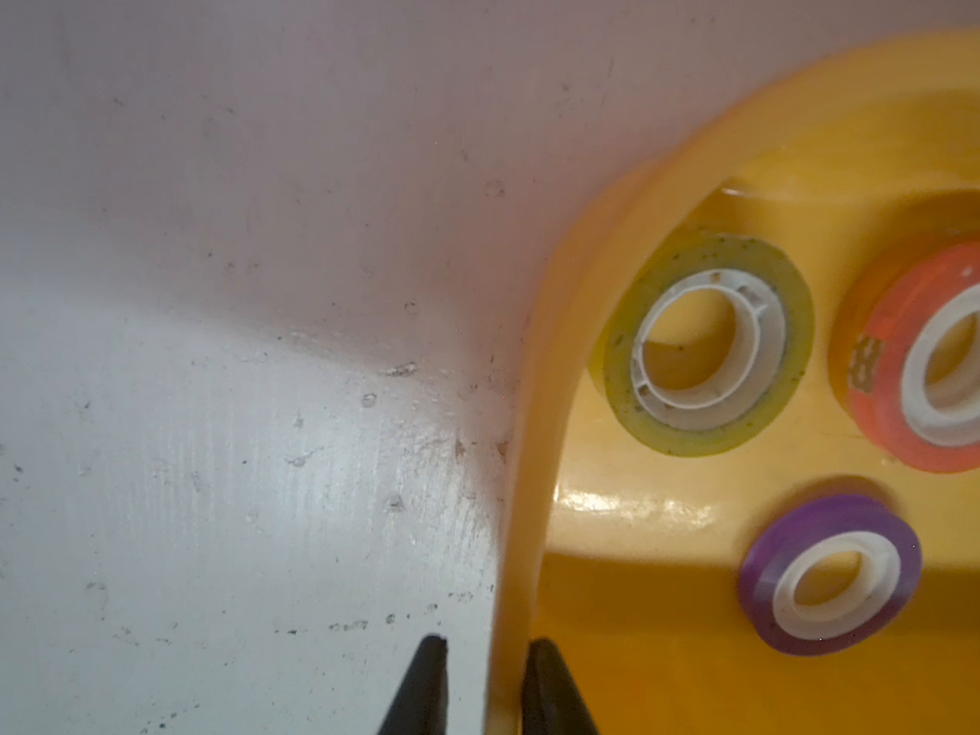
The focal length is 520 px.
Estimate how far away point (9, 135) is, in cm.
10.9
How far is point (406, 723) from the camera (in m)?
0.072
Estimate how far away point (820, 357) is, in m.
0.138
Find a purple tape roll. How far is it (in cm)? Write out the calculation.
Position in the image: (835, 523)
Edge pixels: (750, 619), (909, 528)
Apparent span = sqrt((909 - 750)**2 + (619 - 528)**2) = 183 px
True span ~ 5.4 cm
Depth = focal length * true span / apparent span = 520 * 5.4 / 183 = 15.3 cm
